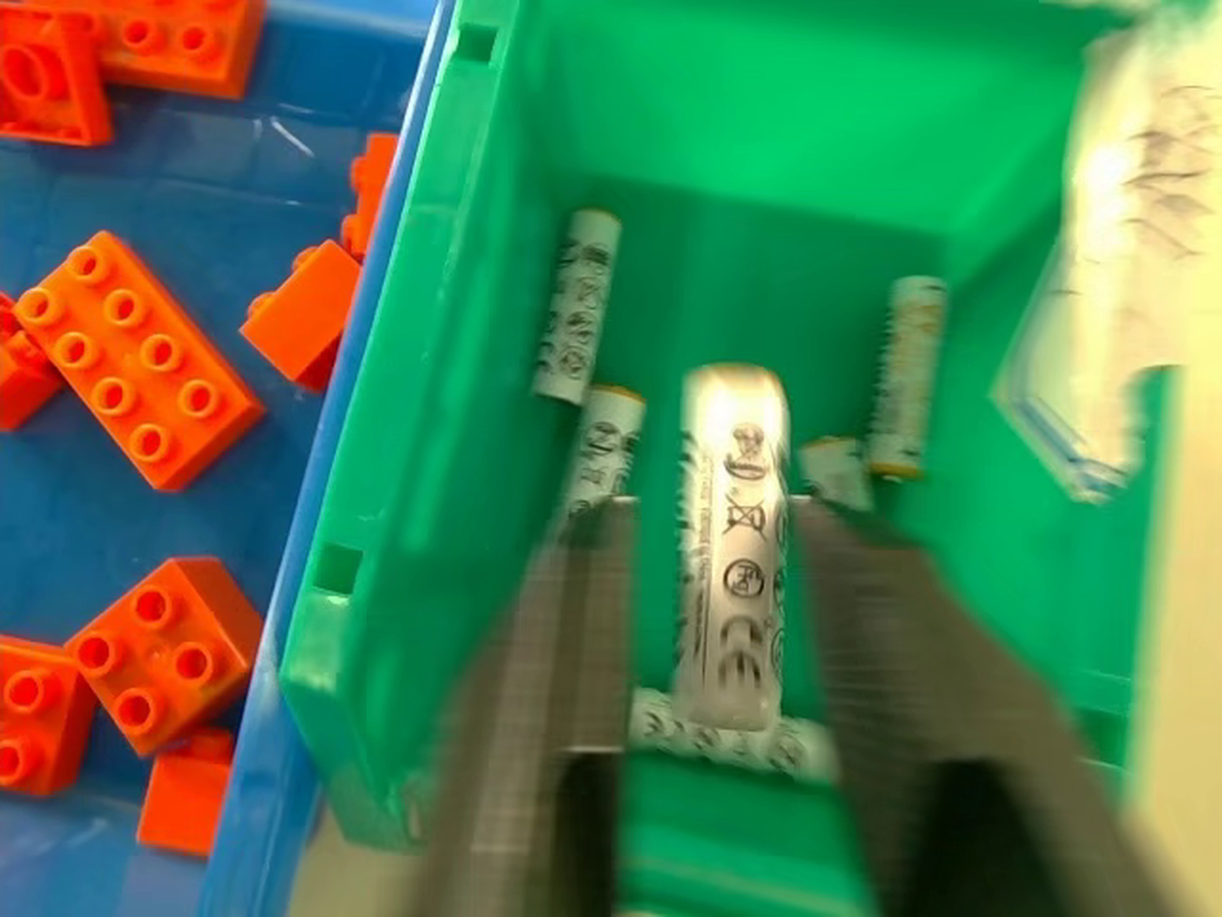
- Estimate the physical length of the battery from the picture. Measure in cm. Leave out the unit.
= 5
